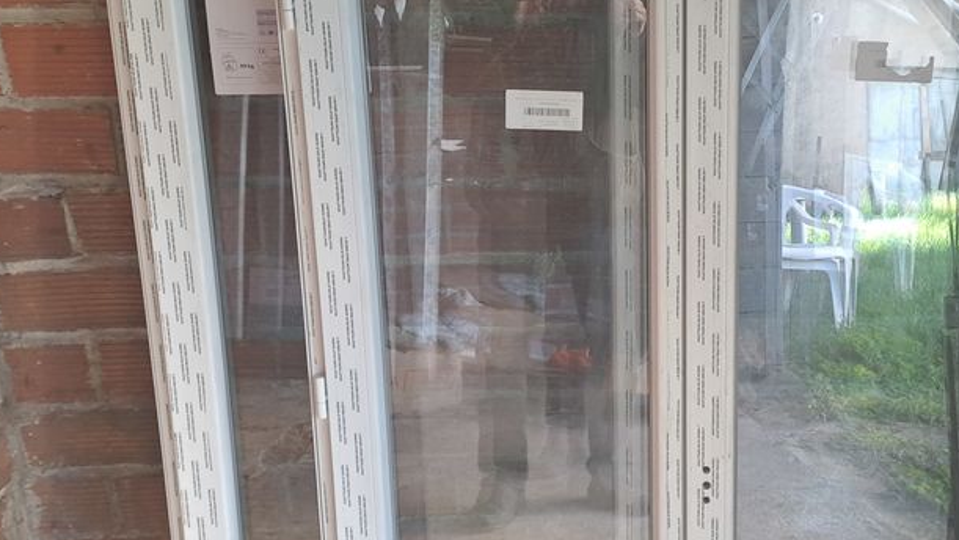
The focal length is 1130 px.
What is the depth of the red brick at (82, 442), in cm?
186.1
